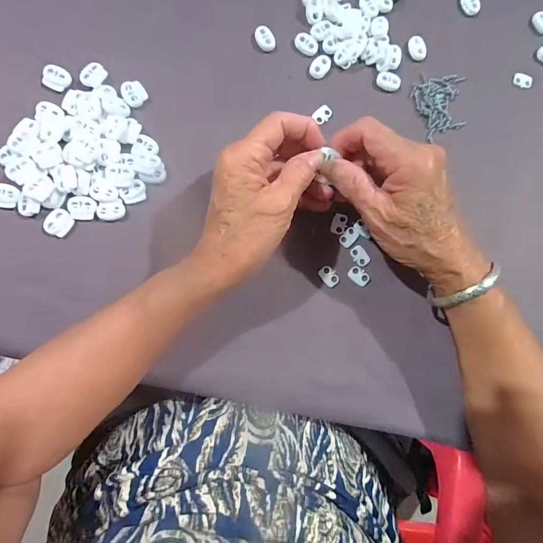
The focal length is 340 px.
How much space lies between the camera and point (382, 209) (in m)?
0.232

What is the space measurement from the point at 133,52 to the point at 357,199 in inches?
19.77

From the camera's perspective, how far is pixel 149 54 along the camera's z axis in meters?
0.554

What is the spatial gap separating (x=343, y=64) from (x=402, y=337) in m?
0.254

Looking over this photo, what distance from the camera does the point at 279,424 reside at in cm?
29.8

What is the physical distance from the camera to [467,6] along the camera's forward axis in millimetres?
331

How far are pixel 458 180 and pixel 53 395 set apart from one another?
623 millimetres

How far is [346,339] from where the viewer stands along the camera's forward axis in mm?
300

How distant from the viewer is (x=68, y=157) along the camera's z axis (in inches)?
10.69

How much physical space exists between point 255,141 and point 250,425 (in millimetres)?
230

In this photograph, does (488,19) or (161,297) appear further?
(488,19)

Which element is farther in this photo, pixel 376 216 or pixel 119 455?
pixel 119 455

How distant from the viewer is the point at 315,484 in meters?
0.266

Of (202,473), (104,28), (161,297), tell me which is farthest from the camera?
(104,28)

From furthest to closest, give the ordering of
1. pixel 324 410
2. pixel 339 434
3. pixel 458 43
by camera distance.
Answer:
1. pixel 458 43
2. pixel 339 434
3. pixel 324 410

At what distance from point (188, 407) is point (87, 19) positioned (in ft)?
1.746

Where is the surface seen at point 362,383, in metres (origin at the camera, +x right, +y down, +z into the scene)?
(0.080, 0.099, 0.299)

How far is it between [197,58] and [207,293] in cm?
55.9

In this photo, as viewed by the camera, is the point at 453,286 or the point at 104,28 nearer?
the point at 453,286

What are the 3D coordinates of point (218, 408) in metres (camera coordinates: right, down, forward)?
(-0.048, 0.125, 0.309)

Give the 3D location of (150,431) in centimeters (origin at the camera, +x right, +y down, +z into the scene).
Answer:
(-10.9, 14.5, 30.7)

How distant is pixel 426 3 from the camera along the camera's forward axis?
1.859ft

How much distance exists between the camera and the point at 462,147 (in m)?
0.566
